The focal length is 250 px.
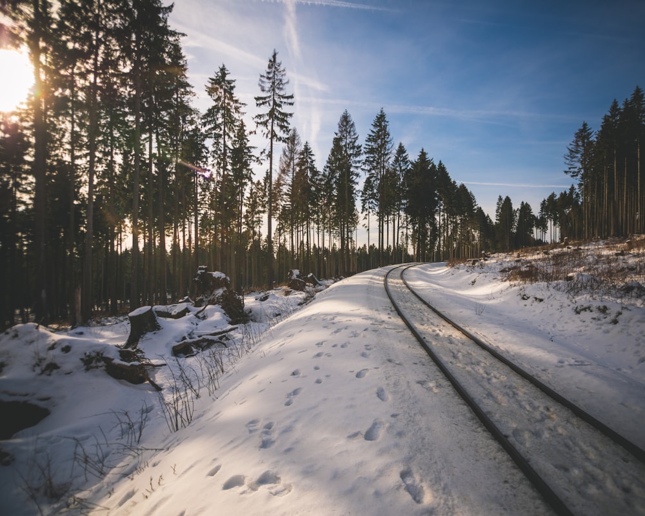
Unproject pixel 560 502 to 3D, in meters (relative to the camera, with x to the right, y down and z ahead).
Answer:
(1.73, 1.78, 1.83)

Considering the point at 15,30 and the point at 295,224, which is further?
the point at 295,224

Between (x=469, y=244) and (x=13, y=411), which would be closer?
(x=13, y=411)

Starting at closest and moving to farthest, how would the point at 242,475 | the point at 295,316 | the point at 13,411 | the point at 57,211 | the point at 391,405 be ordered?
the point at 242,475
the point at 391,405
the point at 13,411
the point at 295,316
the point at 57,211

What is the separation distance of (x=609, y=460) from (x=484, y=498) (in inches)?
61.9

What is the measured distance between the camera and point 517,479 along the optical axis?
2.16 metres

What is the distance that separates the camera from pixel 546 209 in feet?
232

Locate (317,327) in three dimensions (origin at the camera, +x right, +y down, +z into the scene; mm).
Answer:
(-128, 1847, 6637)

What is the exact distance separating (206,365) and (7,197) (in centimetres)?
2105

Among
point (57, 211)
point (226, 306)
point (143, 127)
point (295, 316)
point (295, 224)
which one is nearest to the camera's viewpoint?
point (295, 316)

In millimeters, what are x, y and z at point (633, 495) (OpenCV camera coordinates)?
(2548, 1950, 2062)

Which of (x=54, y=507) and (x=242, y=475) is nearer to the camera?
(x=242, y=475)

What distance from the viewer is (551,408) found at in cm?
323

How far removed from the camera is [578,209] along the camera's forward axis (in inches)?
2229

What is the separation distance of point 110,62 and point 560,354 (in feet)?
69.8

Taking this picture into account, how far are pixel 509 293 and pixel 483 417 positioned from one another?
9.12 meters

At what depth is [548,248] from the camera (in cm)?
2241

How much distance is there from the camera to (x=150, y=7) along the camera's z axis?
13.6m

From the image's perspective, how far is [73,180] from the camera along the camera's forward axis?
1759cm

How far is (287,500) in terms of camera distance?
78.9 inches

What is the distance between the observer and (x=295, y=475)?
224 centimetres

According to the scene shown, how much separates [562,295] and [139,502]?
428 inches

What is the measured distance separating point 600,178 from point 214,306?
51.0 m
